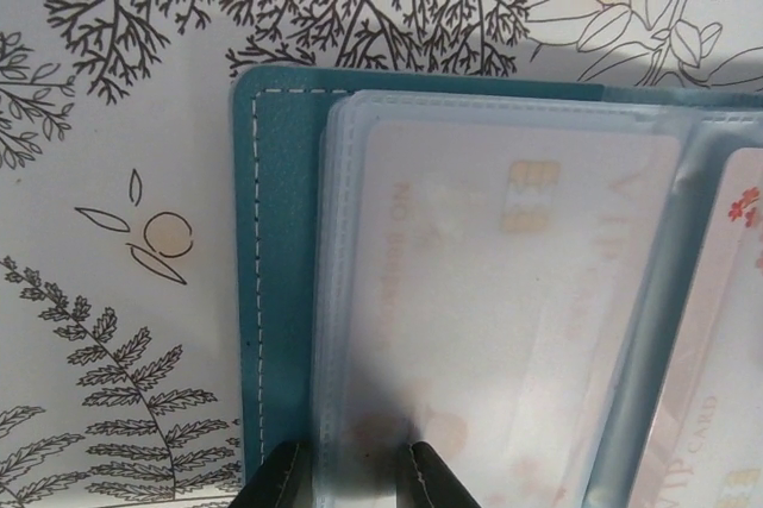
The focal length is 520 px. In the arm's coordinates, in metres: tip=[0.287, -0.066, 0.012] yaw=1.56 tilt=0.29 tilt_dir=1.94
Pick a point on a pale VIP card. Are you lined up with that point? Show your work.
Pale VIP card: at (510, 214)
Where the gripper would land: (356, 470)
Error right in the image: about 0.024 m
Error up in the image: about 0.047 m
Image right, in the arm's axes = (cos(yaw), sin(yaw)) = (cos(1.56), sin(1.56)) = (0.011, 1.000)
Image up, in the arm's axes = (-sin(yaw), cos(yaw)) = (-1.000, 0.011)
Move = error right * image right + error up * image up = 0.024 * (0.011, 1.000) + 0.047 * (-1.000, 0.011) = (-0.047, 0.025) m
Target = tip + move = (0.287, -0.066) + (-0.047, 0.025) = (0.240, -0.041) m
Distance to move = sqrt((-0.047)^2 + 0.025^2) = 0.053 m
Lined up (within 0.02 m)? 0.053 >= 0.02, so no
